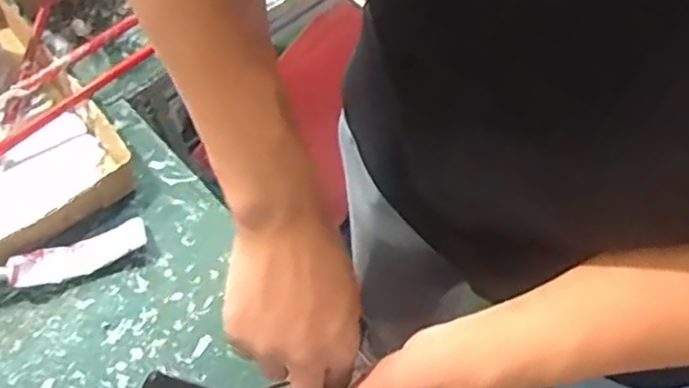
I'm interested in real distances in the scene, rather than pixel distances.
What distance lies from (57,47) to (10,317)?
314 mm

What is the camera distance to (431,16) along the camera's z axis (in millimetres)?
344

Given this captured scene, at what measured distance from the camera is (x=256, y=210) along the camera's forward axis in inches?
13.66

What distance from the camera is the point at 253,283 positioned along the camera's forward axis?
0.351 metres

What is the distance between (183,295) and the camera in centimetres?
52.2

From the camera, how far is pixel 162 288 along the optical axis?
1.718ft

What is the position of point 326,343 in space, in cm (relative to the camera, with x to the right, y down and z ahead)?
(-1.0, 8.4, 35.1)

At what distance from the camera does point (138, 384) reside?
0.482 m

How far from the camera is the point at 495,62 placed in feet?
1.177

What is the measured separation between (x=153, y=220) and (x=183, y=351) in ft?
0.414

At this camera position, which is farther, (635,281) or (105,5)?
(105,5)

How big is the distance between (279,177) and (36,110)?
1.326 ft

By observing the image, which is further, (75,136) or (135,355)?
(75,136)

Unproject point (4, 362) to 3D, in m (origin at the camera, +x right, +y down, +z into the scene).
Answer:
(-0.267, 0.133, 0.494)

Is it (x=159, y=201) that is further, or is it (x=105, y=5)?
(x=105, y=5)

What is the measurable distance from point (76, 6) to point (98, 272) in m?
0.365

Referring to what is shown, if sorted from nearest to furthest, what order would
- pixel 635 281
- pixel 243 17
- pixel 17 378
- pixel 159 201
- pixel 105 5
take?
1. pixel 635 281
2. pixel 243 17
3. pixel 17 378
4. pixel 159 201
5. pixel 105 5

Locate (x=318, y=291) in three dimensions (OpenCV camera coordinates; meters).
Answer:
(-0.015, 0.055, 0.350)

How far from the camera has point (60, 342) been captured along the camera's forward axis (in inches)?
19.71

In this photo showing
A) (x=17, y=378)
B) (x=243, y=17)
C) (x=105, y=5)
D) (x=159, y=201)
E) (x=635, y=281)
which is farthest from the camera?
(x=105, y=5)

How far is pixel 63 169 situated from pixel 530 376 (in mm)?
491

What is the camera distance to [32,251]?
530 millimetres

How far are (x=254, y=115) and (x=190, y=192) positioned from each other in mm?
257
